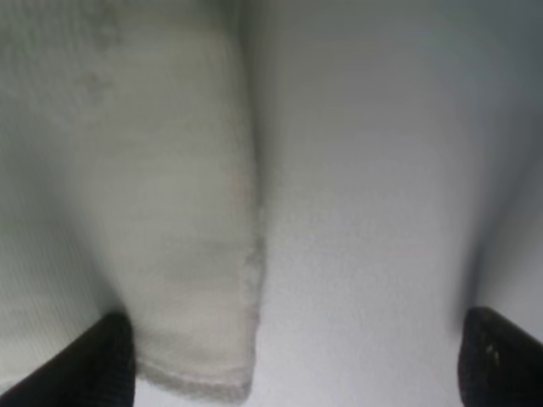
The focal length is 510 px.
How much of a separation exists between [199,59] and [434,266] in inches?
2.59

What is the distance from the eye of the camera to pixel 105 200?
107 millimetres

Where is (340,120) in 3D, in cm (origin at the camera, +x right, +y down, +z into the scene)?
(1.3, -1.6, 10.0)

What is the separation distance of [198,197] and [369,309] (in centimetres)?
4.7

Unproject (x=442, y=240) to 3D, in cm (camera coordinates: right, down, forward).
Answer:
(3.7, 0.8, 11.0)

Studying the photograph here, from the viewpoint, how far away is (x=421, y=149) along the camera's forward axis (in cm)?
10.2

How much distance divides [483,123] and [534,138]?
0.035 feet

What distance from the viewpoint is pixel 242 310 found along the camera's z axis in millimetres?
118

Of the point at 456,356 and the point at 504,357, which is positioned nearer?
the point at 504,357

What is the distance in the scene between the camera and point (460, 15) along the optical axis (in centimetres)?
9.2

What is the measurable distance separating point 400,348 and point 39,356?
0.279 ft

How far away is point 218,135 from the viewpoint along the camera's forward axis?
0.100m

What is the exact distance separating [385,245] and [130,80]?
6.2cm

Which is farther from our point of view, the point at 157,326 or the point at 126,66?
the point at 157,326

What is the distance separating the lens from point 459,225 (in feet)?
0.356

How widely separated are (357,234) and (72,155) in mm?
60

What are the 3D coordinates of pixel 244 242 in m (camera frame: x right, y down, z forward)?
(-0.006, 0.009, 0.111)

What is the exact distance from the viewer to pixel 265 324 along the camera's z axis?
0.120 metres

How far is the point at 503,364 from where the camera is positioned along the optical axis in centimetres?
9.2

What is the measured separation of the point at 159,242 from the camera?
11.1cm
